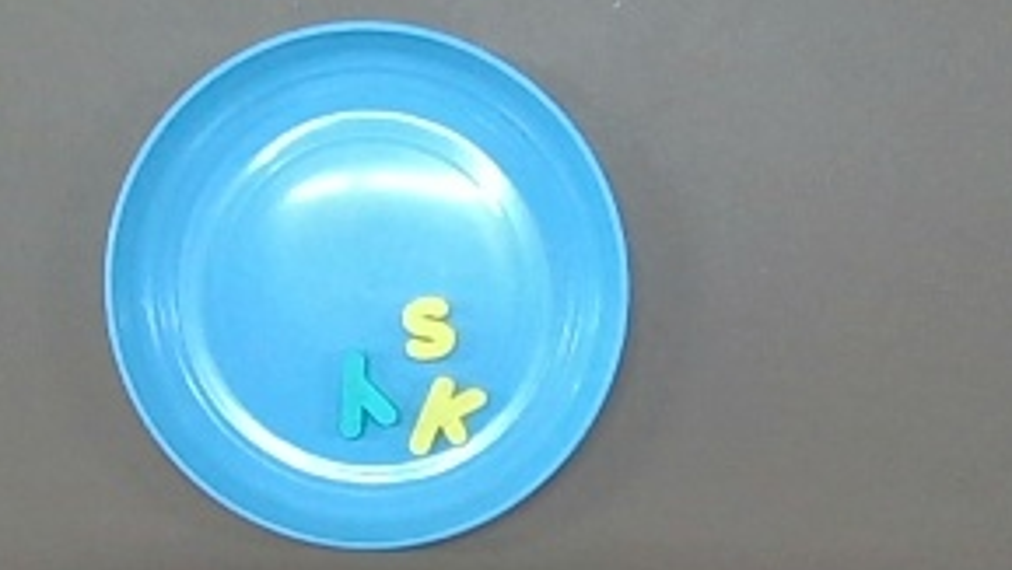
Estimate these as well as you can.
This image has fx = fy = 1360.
Input: Let's figure out how wide the blue plate at (369, 274) is. Use a full sentence.
Output: The real width of the blue plate at (369, 274) is roughly 19.7 cm.
Input: How far off is the blue plate at (369, 274) from whoever took this picture? Use a full sentence.
Output: The blue plate at (369, 274) sits 52.8 cm from the camera.
